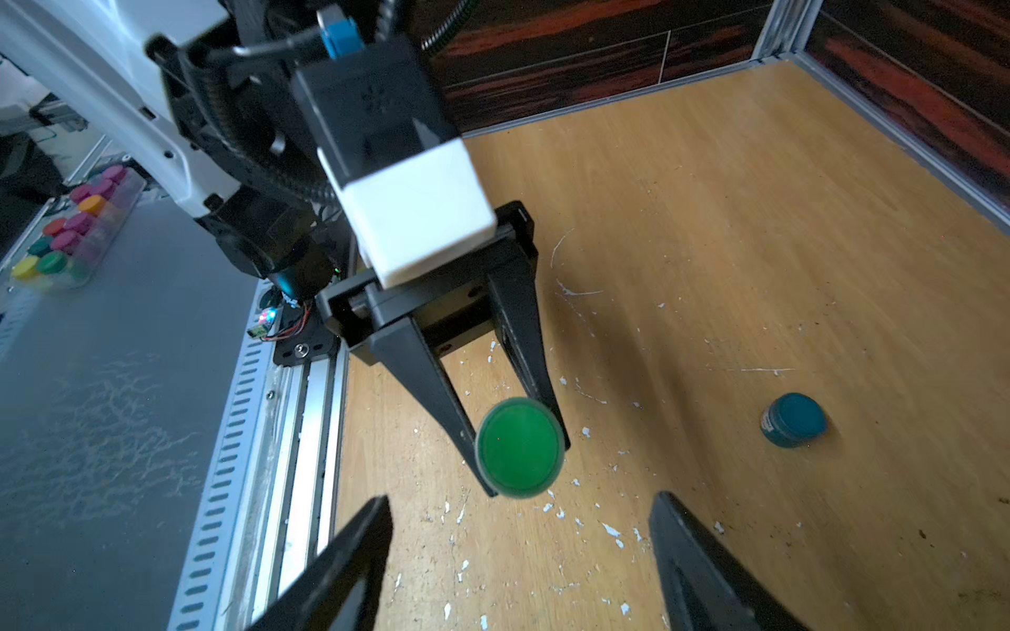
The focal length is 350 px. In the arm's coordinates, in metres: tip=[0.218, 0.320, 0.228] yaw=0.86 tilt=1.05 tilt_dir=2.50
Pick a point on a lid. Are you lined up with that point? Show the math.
Lid: pixel (521, 439)
Where the gripper would land if lowered vertically: (544, 547)
Error right in the picture ≈ 0.000 m
Error up in the picture ≈ 0.024 m
Picture right, in the arm's axes = (cos(yaw), sin(yaw)) = (cos(0.86), sin(0.86)) = (0.652, 0.758)
Picture up, in the arm's axes = (-sin(yaw), cos(yaw)) = (-0.758, 0.652)
Move = error right × picture right + error up × picture up = 0.000 × (0.652, 0.758) + 0.024 × (-0.758, 0.652) = (-0.018, 0.016) m
New position = tip + move = (0.218, 0.320) + (-0.018, 0.016) = (0.200, 0.336) m
Distance to move = √((-0.018)² + 0.016²) = 0.024 m
Lined up (within 0.02 m)? 0.024 ≥ 0.02, so no
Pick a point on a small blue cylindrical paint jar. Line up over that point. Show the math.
Small blue cylindrical paint jar: pixel (794, 421)
Where the gripper would land if lowered vertically: (544, 547)
Error right in the picture ≈ 0.194 m
Error up in the picture ≈ 0.076 m
Picture right, in the arm's axes = (cos(yaw), sin(yaw)) = (cos(0.86), sin(0.86)) = (0.652, 0.758)
Picture up, in the arm's axes = (-sin(yaw), cos(yaw)) = (-0.758, 0.652)
Move = error right × picture right + error up × picture up = 0.194 × (0.652, 0.758) + 0.076 × (-0.758, 0.652) = (0.069, 0.197) m
New position = tip + move = (0.218, 0.320) + (0.069, 0.197) = (0.287, 0.517) m
Distance to move = √(0.069² + 0.197²) = 0.209 m
Already lined up (within 0.02 m)? 0.209 ≥ 0.02, so no
